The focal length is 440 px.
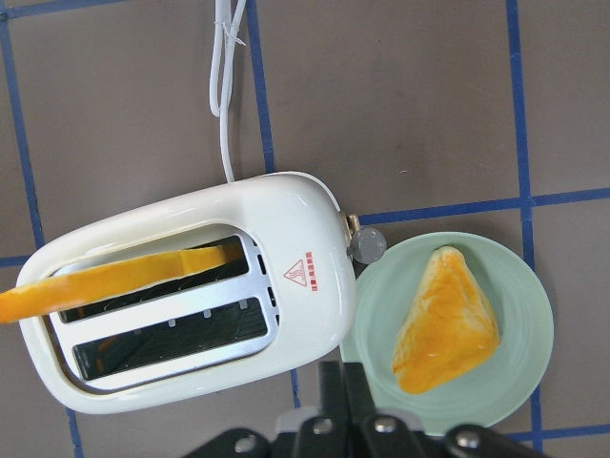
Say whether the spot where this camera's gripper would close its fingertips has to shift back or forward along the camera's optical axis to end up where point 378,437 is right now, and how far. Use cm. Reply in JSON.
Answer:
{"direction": "back", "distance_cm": 5.2}

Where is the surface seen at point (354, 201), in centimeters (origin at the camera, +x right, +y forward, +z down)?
(4.2, 42.9, -2.4)

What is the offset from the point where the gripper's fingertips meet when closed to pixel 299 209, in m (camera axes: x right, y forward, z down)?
(-0.018, 0.113, -0.070)

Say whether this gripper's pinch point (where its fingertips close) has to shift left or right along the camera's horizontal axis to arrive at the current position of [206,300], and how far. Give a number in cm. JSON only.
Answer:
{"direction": "left", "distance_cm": 7.8}

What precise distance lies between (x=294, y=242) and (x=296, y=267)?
0.016 metres

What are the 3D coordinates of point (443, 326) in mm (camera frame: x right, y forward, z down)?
(118, 390, 89)

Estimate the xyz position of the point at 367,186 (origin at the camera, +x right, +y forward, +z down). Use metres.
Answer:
(0.055, 0.426, -0.038)

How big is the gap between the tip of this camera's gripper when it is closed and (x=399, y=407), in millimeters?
317

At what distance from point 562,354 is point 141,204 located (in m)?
0.445

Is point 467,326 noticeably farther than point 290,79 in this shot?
No

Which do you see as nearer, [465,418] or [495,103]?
[495,103]

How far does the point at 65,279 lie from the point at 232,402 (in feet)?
0.983

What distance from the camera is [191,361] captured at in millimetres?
292

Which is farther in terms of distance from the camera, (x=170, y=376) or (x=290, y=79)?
(x=290, y=79)

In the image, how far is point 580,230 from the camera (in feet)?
1.383

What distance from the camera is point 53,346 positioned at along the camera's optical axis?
0.292 m

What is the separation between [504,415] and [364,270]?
0.655ft

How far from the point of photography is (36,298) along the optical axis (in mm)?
210

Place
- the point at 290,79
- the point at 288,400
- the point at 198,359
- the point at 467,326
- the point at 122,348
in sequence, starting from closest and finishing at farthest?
the point at 198,359 < the point at 122,348 < the point at 467,326 < the point at 290,79 < the point at 288,400

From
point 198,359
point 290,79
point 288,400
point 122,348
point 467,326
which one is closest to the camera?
point 198,359

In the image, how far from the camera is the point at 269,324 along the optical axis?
0.285 m

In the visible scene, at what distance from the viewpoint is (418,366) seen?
1.323ft

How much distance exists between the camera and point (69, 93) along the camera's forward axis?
42.8 centimetres

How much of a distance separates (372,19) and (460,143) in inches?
5.59

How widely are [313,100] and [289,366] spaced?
0.248 metres

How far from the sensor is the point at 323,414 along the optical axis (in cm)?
11.9

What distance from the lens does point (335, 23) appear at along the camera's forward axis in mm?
409
